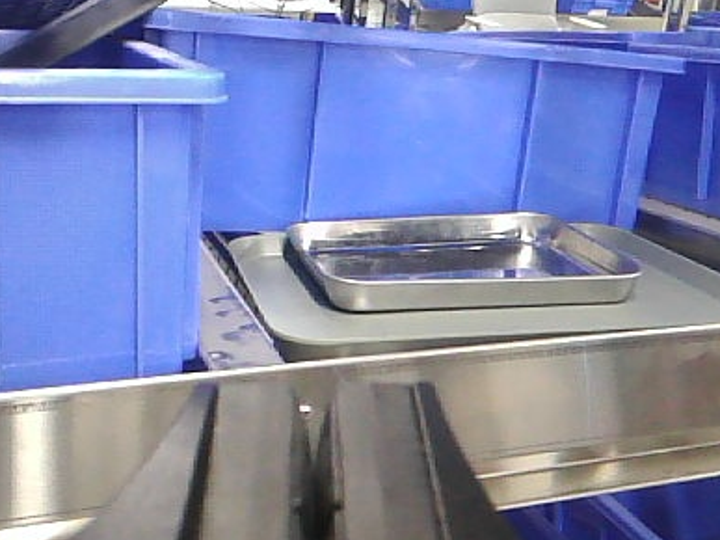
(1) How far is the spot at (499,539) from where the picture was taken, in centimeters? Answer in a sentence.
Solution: The distance between the lens and the spot at (499,539) is 8.9 cm.
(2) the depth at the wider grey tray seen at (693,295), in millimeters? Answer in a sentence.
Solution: The wider grey tray seen at (693,295) sits 706 mm from the camera.
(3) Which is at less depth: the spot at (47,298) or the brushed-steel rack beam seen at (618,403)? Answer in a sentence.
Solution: For the spot at (47,298) versus the brushed-steel rack beam seen at (618,403), closer to the camera is the spot at (47,298).
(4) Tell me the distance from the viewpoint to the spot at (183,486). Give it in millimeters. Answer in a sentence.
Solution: From the viewpoint of this photo, the spot at (183,486) is 95 mm away.
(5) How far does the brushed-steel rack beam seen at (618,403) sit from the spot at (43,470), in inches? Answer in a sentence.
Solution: Between the spot at (43,470) and the brushed-steel rack beam seen at (618,403), the distance is 12.7 in.
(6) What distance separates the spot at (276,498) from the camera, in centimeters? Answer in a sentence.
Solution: Relative to the camera, the spot at (276,498) sits at a depth of 9.4 cm.
